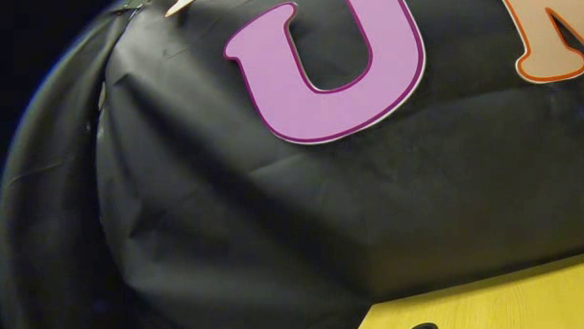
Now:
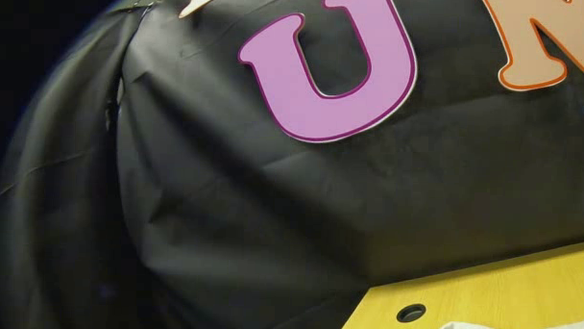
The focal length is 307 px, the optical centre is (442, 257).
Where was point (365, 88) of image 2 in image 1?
[366, 80]
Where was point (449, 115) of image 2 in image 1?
[459, 111]
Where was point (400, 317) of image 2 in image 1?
out of view
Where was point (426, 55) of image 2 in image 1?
[435, 44]
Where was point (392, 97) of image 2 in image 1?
[397, 90]
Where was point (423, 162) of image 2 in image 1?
[431, 163]
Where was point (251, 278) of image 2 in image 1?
[240, 297]
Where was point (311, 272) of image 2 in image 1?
[307, 290]
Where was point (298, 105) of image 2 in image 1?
[289, 102]
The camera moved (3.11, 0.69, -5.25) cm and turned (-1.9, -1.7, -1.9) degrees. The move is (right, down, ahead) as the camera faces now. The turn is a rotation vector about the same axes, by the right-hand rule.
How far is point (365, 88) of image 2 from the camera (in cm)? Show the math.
Same point in image 1: (366, 80)
Lens distortion: too large to triangulate
Depth by eye ≈ 38.1 cm
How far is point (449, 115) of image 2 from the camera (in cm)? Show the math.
Same point in image 1: (459, 111)
Lens distortion: too large to triangulate
Depth by eye ≈ 40.5 cm
